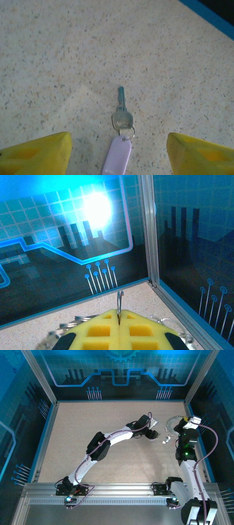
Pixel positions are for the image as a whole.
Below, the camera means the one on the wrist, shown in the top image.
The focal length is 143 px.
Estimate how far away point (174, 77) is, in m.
0.209
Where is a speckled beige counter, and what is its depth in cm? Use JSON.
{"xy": [55, 43], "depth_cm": 18.1}
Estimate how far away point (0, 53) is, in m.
0.158
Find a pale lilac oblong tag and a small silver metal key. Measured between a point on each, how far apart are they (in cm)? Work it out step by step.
Pale lilac oblong tag: at (117, 155), depth: about 14.7 cm
Small silver metal key: at (121, 113), depth: about 16.5 cm
Difference in the image plane: about 4.1 cm
Depth difference = 16.5 - 14.7 = 1.8 cm
Distance = sqrt(difference in the image plane^2 + depth difference^2) = sqrt(4.1^2 + 1.8^2) = 4.5 cm
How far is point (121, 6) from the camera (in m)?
0.242
